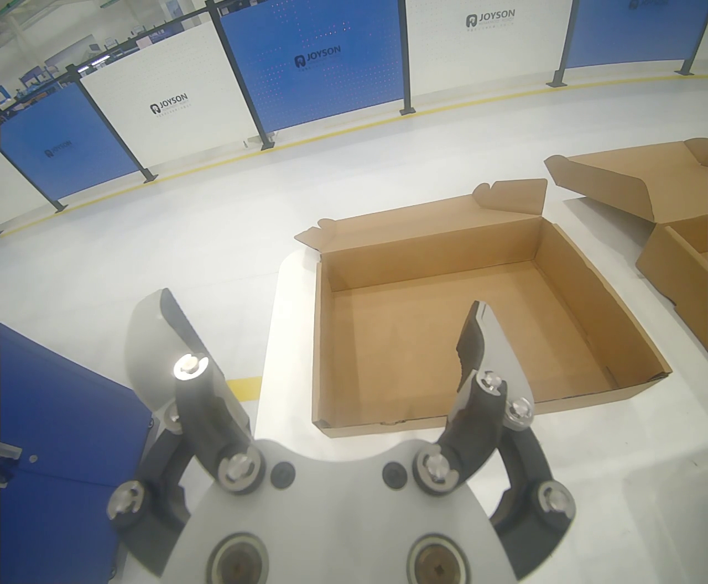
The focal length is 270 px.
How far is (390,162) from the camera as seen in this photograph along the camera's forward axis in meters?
2.097

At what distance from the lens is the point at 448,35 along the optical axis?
217.2 cm

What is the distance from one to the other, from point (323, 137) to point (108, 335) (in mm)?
2497

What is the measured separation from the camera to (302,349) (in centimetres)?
36.4

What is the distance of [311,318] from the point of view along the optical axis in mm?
395

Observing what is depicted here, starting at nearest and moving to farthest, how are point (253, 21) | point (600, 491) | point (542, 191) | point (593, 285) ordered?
point (600, 491), point (593, 285), point (542, 191), point (253, 21)

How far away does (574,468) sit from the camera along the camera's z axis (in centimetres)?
22.7

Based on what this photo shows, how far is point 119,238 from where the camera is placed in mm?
2303

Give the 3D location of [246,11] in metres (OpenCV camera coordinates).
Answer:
(-0.791, -2.298, 1.991)

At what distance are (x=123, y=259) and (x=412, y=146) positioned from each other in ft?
8.363

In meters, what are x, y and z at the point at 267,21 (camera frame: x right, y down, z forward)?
(-0.630, -2.263, 2.055)

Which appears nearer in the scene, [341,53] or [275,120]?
[341,53]

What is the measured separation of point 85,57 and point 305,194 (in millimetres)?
2626

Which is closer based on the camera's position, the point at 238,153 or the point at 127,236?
the point at 127,236

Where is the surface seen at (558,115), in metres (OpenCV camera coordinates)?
(1.791, -1.466, 2.043)

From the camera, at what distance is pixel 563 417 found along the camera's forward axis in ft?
0.835

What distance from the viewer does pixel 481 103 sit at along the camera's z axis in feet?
8.038

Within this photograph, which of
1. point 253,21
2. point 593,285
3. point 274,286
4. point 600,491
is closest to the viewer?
point 600,491

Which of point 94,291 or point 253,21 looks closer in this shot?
point 94,291

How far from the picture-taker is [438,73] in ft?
7.920

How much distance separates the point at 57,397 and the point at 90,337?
1.076 metres

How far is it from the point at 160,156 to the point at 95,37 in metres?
1.164

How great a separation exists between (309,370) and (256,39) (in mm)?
3007
